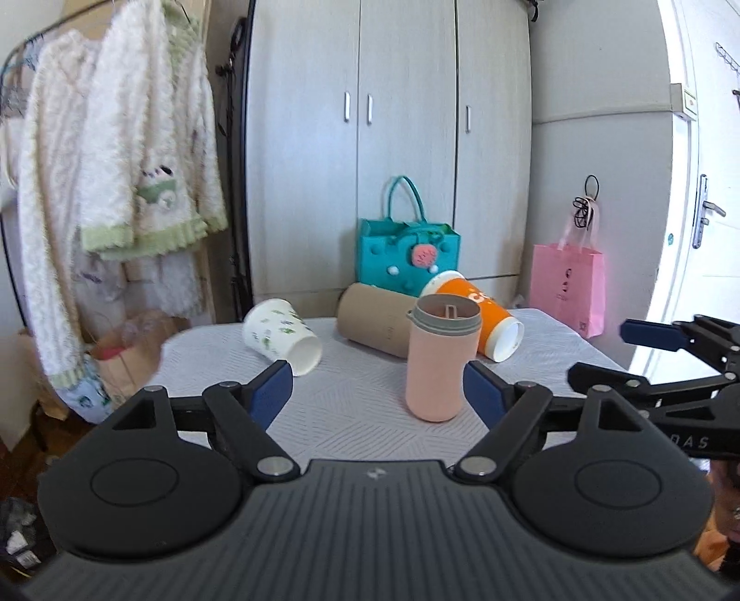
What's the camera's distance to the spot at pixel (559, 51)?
92.7cm

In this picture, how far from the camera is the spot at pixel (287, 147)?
95.6cm

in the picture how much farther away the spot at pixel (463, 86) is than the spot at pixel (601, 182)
15.0cm

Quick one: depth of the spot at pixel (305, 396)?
33.8cm

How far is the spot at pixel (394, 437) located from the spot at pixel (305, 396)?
10.5cm

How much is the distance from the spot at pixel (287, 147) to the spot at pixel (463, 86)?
64.3cm

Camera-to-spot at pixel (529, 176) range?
123.1cm

